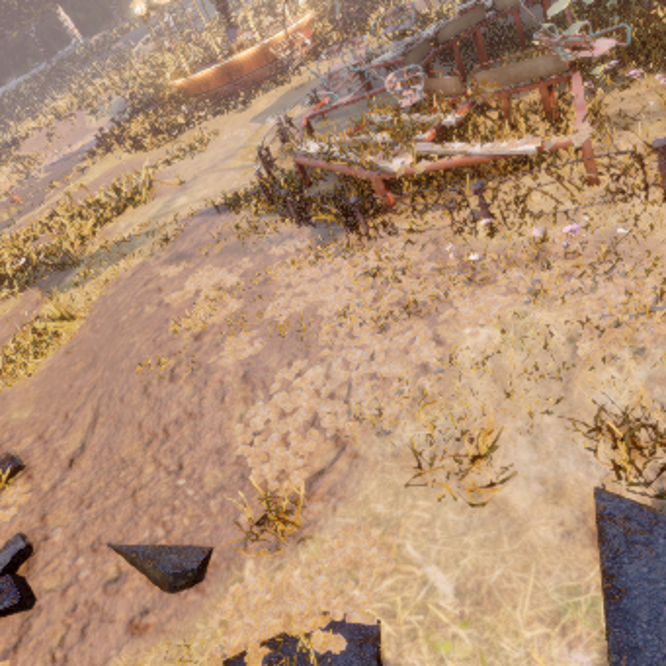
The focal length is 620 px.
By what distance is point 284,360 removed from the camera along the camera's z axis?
7.82 metres

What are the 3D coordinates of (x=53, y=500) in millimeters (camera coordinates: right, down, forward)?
(-3601, 2142, 7840)

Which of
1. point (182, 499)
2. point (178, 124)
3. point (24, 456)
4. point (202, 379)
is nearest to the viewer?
point (182, 499)

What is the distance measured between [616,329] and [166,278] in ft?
26.9

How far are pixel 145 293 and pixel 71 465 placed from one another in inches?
160

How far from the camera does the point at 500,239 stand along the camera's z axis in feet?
26.1

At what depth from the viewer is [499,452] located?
575 cm

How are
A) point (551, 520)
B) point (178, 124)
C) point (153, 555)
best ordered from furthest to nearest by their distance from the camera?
point (178, 124) > point (153, 555) > point (551, 520)

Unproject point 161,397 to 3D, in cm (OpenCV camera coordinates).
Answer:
(-238, 87, 843)

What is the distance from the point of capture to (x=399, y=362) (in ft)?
22.7

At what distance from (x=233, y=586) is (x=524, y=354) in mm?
3448

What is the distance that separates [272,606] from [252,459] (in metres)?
1.88

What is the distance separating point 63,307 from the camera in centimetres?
1221

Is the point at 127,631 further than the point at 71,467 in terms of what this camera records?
No

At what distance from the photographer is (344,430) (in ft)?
22.1

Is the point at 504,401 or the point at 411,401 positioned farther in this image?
the point at 411,401

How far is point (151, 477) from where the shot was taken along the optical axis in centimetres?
748

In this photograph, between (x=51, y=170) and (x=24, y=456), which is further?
(x=51, y=170)

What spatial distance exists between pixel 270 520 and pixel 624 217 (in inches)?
204

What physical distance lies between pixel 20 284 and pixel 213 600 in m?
12.3

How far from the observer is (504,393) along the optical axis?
19.8ft

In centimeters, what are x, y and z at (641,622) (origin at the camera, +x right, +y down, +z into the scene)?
(177, 167, 384)

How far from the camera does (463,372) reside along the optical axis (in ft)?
21.3
